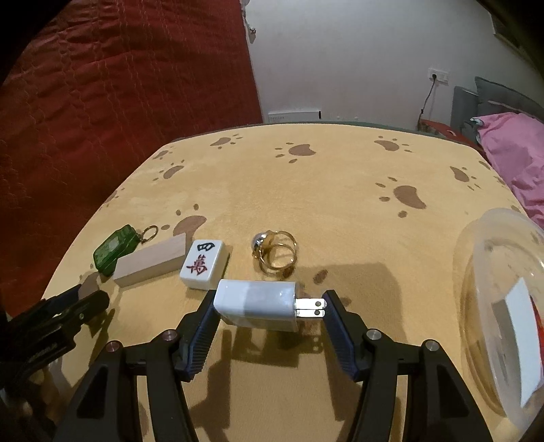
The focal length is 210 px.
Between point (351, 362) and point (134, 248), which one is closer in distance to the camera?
point (351, 362)

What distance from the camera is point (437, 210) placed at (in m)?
0.175

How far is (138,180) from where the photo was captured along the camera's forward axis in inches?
13.42

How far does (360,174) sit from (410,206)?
74 millimetres

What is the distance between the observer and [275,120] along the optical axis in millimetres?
1438

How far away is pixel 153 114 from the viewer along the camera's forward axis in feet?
1.425

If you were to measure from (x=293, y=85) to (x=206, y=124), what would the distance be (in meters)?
0.925

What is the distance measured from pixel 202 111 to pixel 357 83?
1.130 meters

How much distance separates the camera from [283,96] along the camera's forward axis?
1293mm

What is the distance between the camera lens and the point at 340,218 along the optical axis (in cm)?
18.8

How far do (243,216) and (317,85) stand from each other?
1481 mm

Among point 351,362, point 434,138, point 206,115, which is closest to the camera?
point 351,362

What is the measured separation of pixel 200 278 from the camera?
14.5 cm

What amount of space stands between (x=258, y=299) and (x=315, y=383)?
0.065 metres

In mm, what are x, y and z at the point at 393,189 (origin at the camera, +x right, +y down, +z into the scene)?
(136, -58, 205)

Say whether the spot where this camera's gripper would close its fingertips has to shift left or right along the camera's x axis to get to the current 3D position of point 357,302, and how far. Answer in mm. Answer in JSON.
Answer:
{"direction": "right", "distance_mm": 57}

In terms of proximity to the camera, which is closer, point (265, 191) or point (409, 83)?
point (265, 191)

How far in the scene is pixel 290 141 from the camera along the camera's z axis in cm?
31.5

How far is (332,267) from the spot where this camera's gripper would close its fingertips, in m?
0.054

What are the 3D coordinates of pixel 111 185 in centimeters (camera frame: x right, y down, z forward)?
(-35.0, -11.8, 34.6)

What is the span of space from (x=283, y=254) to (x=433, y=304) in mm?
128

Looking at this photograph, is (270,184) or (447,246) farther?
(270,184)

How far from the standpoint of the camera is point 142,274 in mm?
168

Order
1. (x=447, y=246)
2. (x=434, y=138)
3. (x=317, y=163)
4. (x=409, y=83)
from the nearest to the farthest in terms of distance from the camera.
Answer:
(x=447, y=246)
(x=317, y=163)
(x=434, y=138)
(x=409, y=83)

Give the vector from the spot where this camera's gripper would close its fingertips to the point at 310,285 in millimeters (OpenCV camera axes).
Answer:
(26, -4, 20)

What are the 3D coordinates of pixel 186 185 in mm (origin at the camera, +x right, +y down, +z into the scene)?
(-123, -79, 276)

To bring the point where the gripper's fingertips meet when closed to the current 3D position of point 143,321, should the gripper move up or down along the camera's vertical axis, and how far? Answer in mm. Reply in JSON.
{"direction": "down", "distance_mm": 33}
